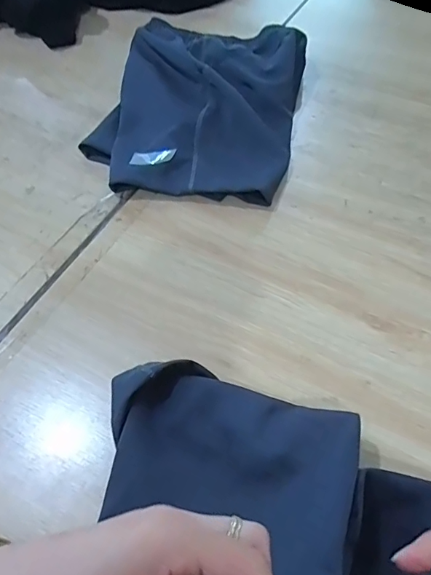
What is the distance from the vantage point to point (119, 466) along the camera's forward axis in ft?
1.201

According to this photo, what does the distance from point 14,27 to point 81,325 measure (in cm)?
63.7

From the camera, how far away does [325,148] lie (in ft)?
1.987

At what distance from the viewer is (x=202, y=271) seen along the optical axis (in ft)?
1.639

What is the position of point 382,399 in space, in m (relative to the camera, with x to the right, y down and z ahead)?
(0.150, 0.100, 0.412)

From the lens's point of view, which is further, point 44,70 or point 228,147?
point 44,70

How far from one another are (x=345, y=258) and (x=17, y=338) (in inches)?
13.93

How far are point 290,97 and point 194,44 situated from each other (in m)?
0.173

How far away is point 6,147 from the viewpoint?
2.053ft

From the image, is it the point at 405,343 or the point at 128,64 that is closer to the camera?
the point at 405,343

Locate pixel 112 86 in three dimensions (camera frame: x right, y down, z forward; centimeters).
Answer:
(-15.5, -30.3, 69.3)

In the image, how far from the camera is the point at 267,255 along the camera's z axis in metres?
0.512

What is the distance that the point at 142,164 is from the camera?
1.869 feet

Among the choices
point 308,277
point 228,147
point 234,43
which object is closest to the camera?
point 308,277

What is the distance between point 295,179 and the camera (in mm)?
578

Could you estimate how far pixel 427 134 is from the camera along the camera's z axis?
1.976 ft

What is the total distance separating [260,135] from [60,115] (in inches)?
11.47

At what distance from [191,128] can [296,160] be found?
0.143 m

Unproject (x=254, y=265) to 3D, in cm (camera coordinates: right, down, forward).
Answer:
(4.3, -2.4, 50.5)

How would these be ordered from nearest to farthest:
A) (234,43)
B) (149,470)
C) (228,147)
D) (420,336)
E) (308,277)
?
1. (149,470)
2. (420,336)
3. (308,277)
4. (228,147)
5. (234,43)

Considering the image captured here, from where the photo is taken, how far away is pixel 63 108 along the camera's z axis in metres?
0.668

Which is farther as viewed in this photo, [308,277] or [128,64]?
[128,64]

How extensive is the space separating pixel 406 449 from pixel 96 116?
575 mm
